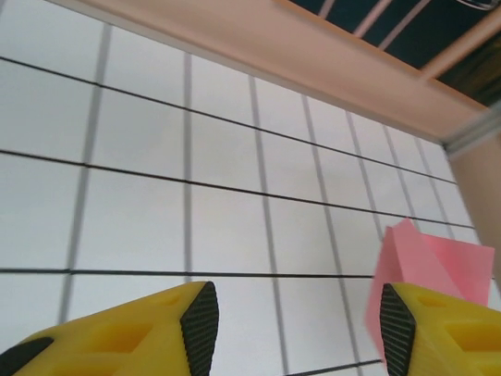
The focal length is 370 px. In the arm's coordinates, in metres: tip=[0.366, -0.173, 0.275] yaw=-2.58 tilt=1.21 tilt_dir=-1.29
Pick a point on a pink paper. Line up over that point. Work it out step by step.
Pink paper: pixel (413, 251)
Going straight down, the gripper lands: below the picture
Error right in the picture ~ 0.174 m
Error up in the picture ~ 0.090 m
Picture right, in the arm's axes = (cos(yaw), sin(yaw)) = (cos(-2.58), sin(-2.58)) = (-0.846, -0.533)
Picture up, in the arm's axes = (-sin(yaw), cos(yaw)) = (0.533, -0.846)
Move = error right * picture right + error up * picture up = 0.174 * (-0.846, -0.533) + 0.090 * (0.533, -0.846) = (-0.099, -0.169) m
New position = tip + move = (0.366, -0.173) + (-0.099, -0.169) = (0.267, -0.342) m
Length of the move = sqrt((-0.099)**2 + (-0.169)**2) = 0.196 m
Already lined up (within 0.02 m)? 0.196 >= 0.02, so no
